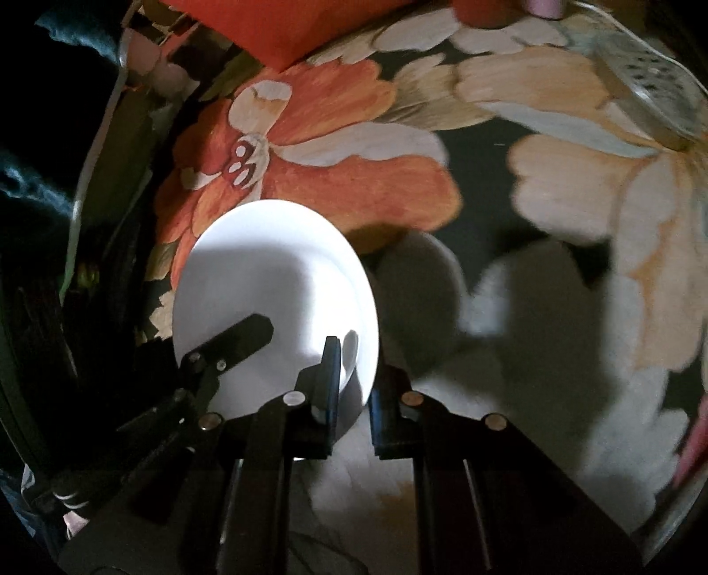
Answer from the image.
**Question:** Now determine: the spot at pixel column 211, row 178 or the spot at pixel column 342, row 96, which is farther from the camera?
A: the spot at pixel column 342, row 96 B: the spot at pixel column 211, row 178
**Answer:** B

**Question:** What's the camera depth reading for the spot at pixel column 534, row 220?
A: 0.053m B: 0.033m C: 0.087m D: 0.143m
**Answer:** D

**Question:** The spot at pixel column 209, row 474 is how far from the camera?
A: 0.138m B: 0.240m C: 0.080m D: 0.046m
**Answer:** D

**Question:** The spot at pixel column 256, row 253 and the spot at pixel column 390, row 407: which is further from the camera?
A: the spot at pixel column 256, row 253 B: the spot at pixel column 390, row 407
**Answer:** A

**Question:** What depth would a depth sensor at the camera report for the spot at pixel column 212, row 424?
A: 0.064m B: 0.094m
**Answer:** A

